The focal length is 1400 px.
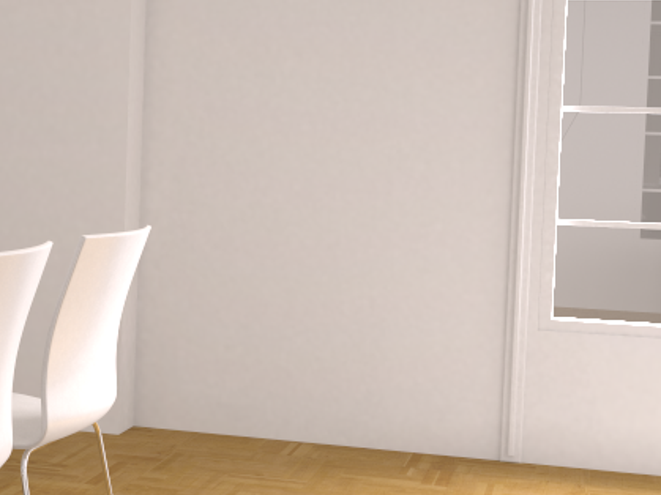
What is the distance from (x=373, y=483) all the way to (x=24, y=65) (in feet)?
6.79

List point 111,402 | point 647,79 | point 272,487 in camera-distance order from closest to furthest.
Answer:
1. point 111,402
2. point 272,487
3. point 647,79

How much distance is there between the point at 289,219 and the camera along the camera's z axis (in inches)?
211

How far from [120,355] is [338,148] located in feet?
3.76

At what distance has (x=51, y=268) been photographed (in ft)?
17.6

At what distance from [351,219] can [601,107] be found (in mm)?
988

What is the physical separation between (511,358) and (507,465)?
39 centimetres

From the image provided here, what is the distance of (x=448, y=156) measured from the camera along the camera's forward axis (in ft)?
17.2

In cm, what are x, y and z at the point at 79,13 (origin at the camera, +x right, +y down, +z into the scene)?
(-96, -90, 527)

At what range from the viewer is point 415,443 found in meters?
5.33

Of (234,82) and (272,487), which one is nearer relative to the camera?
(272,487)

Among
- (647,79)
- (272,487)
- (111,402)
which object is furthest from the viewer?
(647,79)

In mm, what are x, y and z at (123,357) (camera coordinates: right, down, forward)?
(-797, 424, 5362)

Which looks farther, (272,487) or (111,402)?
(272,487)

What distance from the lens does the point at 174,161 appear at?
17.8ft

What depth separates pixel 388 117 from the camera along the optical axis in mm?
5266

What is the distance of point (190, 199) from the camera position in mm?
5426

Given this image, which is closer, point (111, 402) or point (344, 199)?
point (111, 402)

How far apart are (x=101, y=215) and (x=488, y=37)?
1586 mm

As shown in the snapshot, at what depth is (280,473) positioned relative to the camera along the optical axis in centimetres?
487

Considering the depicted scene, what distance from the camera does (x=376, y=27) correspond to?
17.2ft

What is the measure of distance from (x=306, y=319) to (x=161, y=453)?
0.77m

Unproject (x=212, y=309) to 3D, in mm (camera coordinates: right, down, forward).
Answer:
(-461, 243, 5436)
